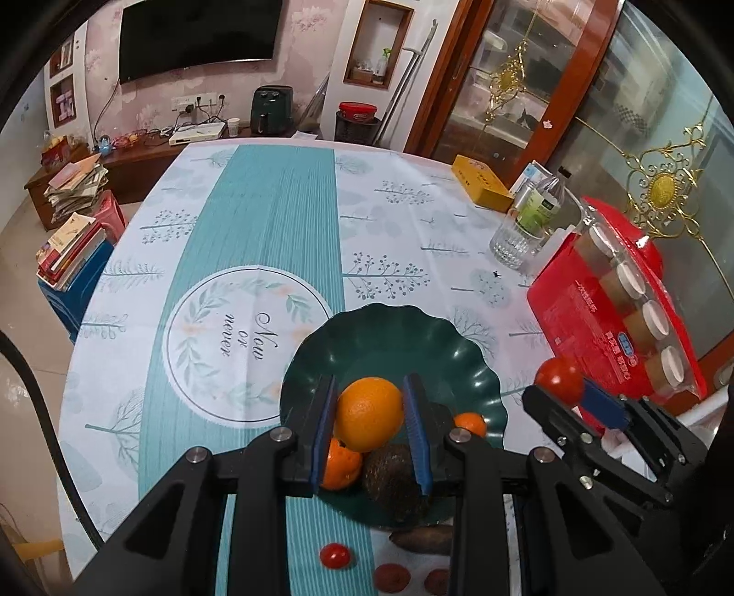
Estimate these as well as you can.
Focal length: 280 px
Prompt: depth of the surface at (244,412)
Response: 9.7 inches

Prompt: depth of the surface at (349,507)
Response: 7.9 inches

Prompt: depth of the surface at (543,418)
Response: 4.6 inches

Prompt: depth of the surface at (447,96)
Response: 38.8 inches

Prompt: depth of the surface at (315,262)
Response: 14.7 inches

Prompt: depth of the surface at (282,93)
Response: 47.0 inches

